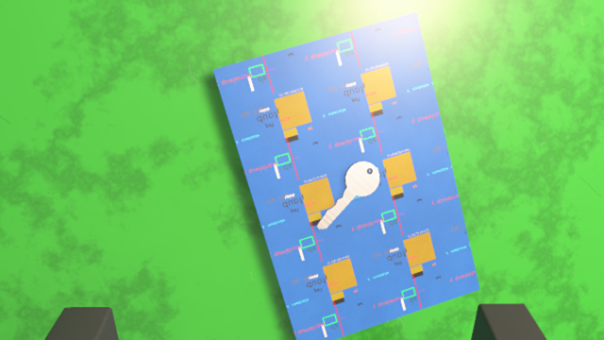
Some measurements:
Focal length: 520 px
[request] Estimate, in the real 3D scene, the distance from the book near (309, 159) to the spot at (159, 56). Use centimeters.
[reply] approximately 10.8 centimeters
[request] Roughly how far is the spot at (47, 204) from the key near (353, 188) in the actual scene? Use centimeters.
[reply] approximately 18.4 centimeters
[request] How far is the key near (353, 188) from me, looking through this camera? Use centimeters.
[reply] approximately 32.0 centimeters
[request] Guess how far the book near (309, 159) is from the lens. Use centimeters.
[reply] approximately 31.6 centimeters
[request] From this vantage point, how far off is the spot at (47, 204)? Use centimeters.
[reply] approximately 31.3 centimeters
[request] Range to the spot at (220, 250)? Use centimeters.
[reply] approximately 33.4 centimeters
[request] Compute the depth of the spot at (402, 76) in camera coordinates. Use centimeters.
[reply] approximately 31.7 centimeters
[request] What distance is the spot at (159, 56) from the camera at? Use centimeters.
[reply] approximately 31.0 centimeters
